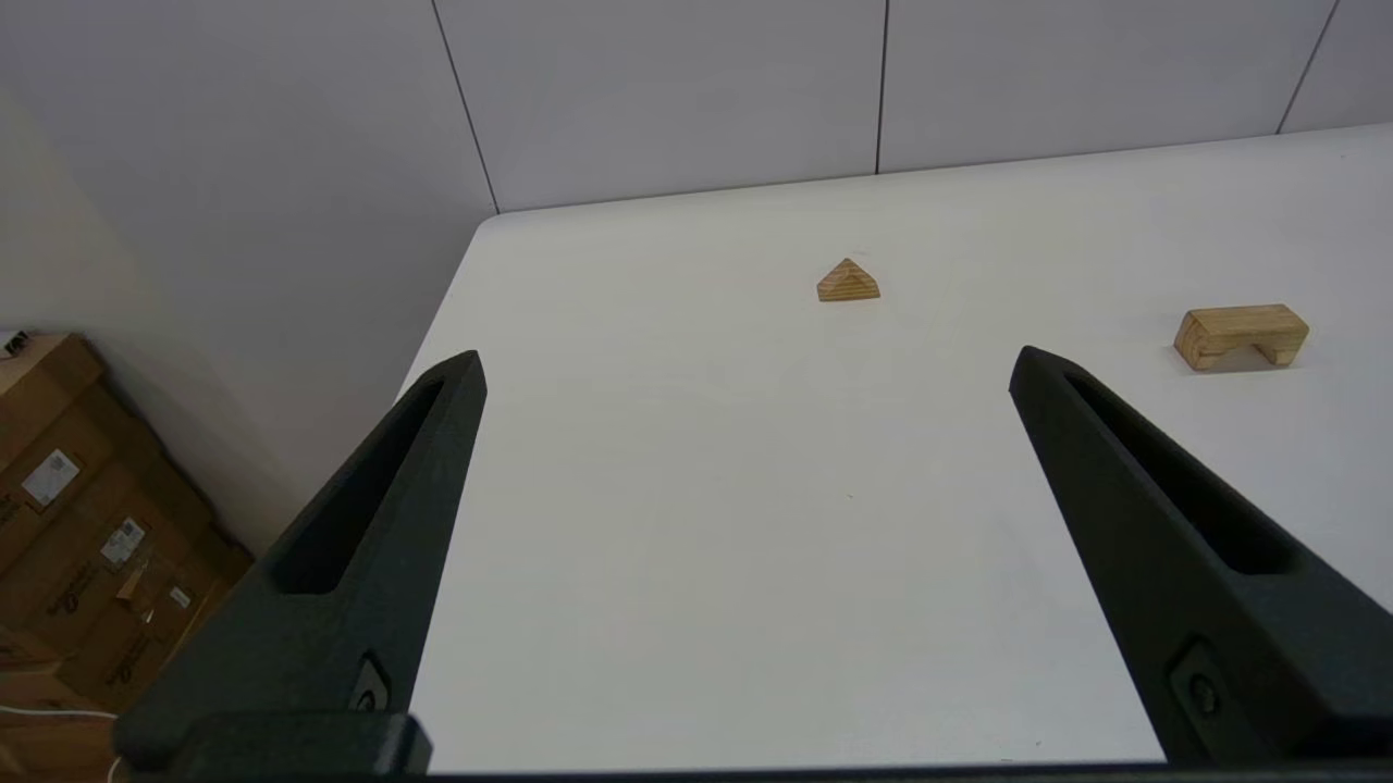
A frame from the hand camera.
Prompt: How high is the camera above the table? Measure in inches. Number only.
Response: 12.5

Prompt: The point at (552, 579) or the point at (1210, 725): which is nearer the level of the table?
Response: point at (552, 579)

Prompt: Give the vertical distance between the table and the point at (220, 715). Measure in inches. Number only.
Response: 10.3

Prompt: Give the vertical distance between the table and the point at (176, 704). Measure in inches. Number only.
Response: 10.2

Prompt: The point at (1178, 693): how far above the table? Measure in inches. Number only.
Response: 9.2

